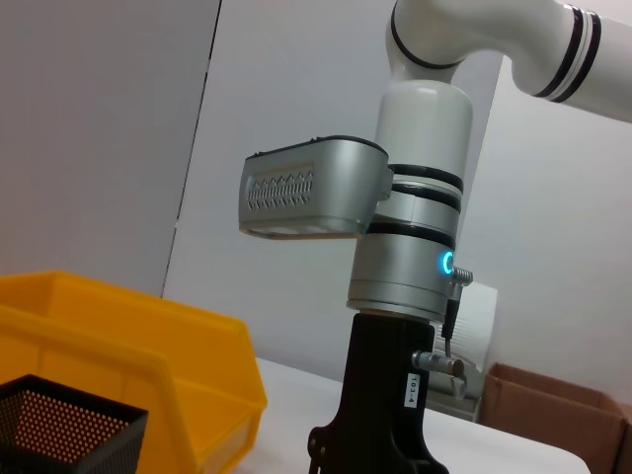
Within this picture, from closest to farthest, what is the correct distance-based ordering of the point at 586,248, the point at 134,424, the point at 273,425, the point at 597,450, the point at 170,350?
the point at 134,424 < the point at 170,350 < the point at 273,425 < the point at 597,450 < the point at 586,248

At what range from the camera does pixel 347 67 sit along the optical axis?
82.3 centimetres

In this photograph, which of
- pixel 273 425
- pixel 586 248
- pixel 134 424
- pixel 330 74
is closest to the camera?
pixel 134 424

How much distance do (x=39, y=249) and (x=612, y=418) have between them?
2328mm

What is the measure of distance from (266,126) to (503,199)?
2060 millimetres

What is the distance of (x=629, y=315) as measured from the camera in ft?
8.65

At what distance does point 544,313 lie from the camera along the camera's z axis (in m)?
2.70

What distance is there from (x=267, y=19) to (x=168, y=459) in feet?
2.11

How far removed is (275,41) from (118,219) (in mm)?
328

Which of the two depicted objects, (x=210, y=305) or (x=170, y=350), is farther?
(x=210, y=305)

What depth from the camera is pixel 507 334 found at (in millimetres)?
2735

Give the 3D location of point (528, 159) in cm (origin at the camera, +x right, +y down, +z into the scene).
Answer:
(96.3, -35.4, 265.7)

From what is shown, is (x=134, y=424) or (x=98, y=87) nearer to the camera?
(x=134, y=424)

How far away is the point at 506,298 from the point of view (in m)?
2.72

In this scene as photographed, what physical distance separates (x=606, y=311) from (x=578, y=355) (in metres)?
0.23

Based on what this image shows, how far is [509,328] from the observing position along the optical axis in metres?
2.73

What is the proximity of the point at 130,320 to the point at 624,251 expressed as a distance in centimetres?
259.9

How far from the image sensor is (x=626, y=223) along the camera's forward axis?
2.62 metres

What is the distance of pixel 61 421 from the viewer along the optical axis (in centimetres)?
31.9

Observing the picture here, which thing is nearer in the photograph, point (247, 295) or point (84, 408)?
point (84, 408)

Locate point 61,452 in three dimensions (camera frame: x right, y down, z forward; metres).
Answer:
(-0.130, 0.112, 0.319)

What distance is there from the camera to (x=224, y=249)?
87.1cm

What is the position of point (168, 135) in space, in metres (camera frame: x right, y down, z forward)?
(-0.187, -0.139, 0.800)
